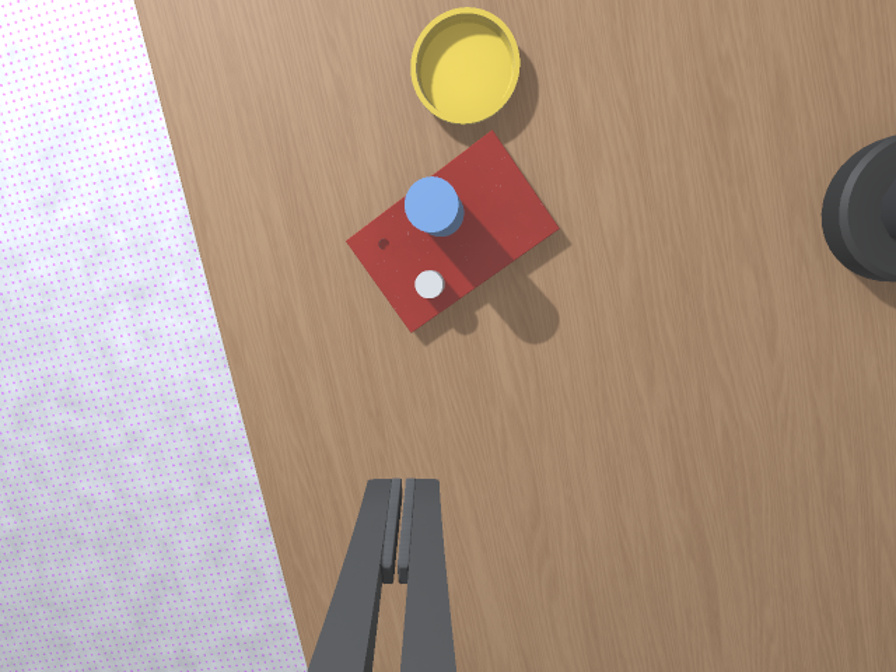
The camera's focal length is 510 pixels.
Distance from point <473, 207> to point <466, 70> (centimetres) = 9
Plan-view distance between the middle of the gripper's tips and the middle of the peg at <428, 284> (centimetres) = 5
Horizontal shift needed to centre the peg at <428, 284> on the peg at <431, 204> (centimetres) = 5
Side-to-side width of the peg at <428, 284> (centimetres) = 2
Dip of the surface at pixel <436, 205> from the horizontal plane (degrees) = 0
